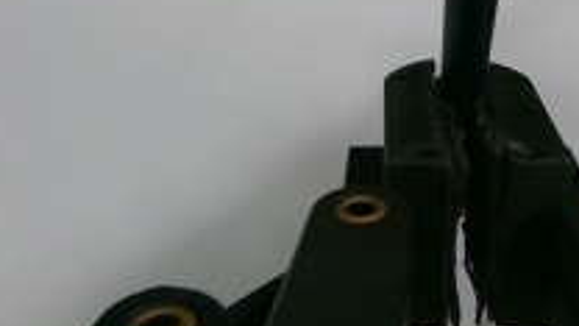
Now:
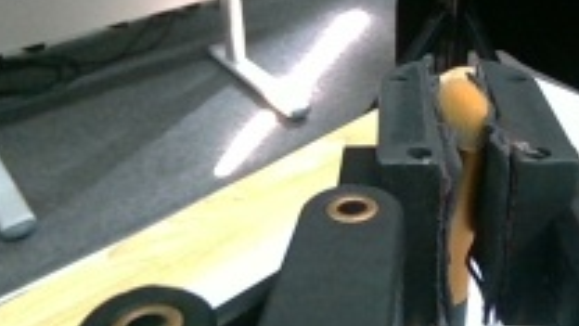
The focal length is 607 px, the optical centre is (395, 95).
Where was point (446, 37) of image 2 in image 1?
out of view
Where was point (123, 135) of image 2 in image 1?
out of view
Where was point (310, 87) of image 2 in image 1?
out of view
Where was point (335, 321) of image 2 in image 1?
on the gripper
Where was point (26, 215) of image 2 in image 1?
out of view
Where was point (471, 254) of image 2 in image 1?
on the gripper
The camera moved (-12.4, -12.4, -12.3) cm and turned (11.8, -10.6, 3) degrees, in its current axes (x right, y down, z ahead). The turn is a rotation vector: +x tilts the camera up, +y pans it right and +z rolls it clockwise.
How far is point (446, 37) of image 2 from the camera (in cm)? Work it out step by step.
Match in image 1: out of view, so can't triangulate
Depth by eye: about 170.3 cm
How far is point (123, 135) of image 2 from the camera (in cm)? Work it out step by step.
Match in image 1: out of view, so can't triangulate
Depth by eye: about 166.2 cm
